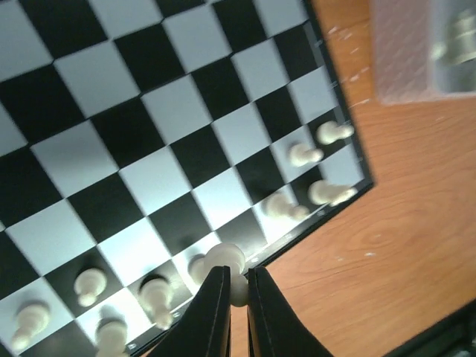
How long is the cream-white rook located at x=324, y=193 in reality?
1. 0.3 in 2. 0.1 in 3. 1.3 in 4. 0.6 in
3.

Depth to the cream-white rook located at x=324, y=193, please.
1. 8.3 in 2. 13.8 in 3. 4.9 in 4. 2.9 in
1.

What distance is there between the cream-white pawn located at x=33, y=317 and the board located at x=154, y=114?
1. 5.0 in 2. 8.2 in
1.

